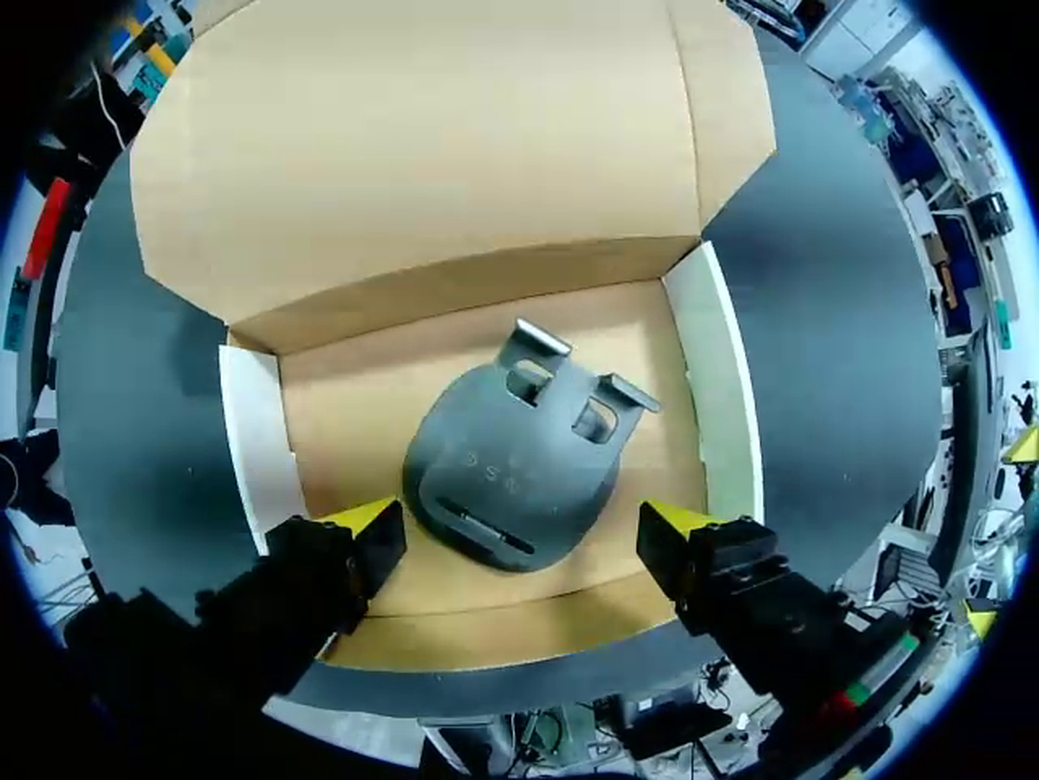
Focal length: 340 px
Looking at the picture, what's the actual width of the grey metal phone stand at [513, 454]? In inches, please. That'd be about 2.9 inches.
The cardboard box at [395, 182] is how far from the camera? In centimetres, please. Its depth is about 8.5 centimetres.
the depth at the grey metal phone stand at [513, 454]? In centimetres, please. 11.8 centimetres or so.
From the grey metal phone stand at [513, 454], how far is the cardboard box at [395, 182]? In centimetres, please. That's roughly 9.7 centimetres.
